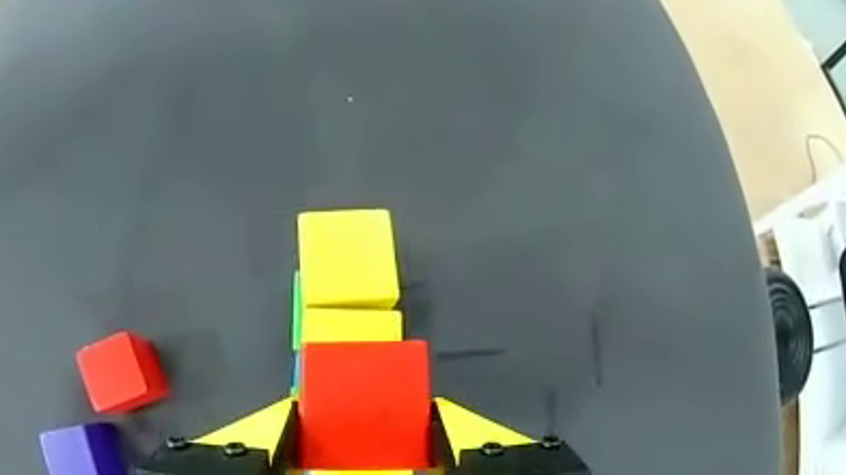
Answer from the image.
[request] So in this shot, is the red cube at x=363, y=394 right or left of the purple cube at x=80, y=454?
[reply] right
[request] The purple cube at x=80, y=454 is fixed. To meet it, should the red cube at x=363, y=394 go farther from the camera or closer to the camera? Reply with one of those two words.
[reply] farther
[request] Hey, the place where the placed yellow cube at x=320, y=324 is: how would the purple cube at x=80, y=454 have to move to get there, in the camera's left/right, up/down and forward/back? [centimeters]
[reply] 11.6 right, 7.1 up, 2.2 back
[request] Suppose the fingers open to 4.7 cm. Is the red cube at x=363, y=394 too wide to slip between them?
[reply] no
